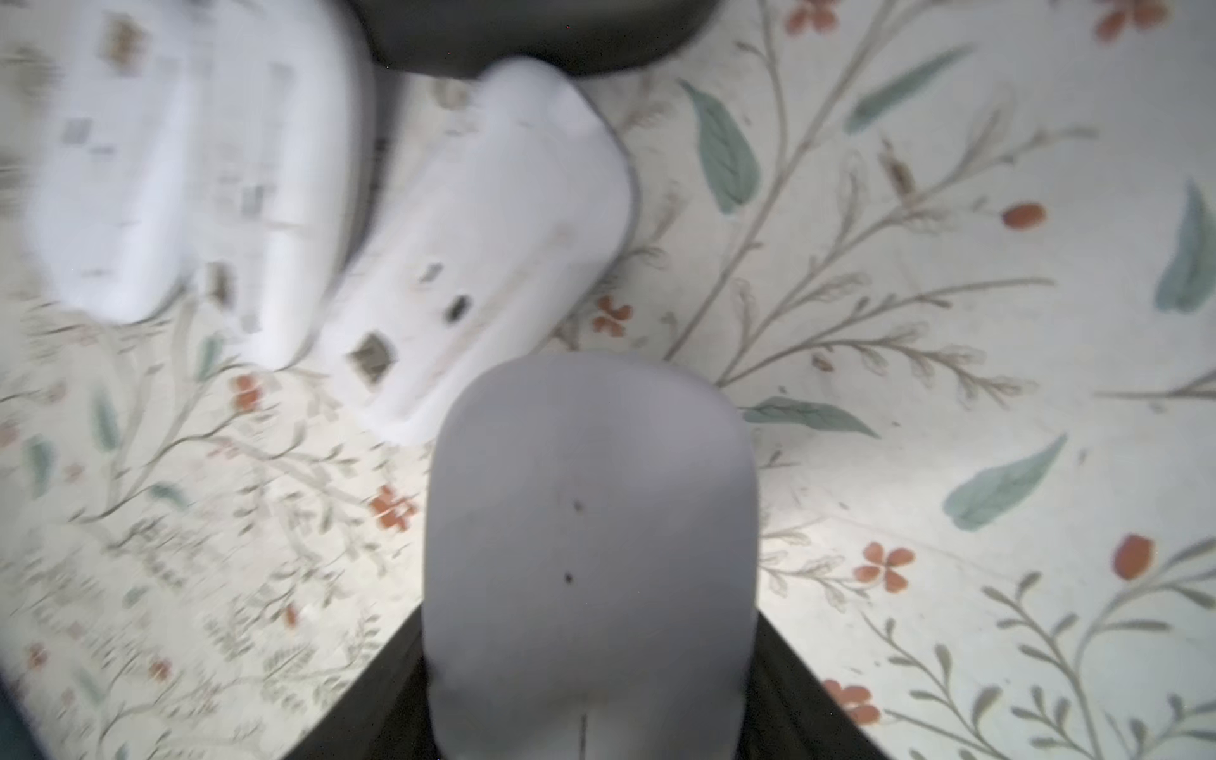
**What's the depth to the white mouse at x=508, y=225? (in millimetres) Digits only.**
108

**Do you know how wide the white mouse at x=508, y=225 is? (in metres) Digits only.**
0.055

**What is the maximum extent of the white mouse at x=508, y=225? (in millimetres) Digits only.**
109

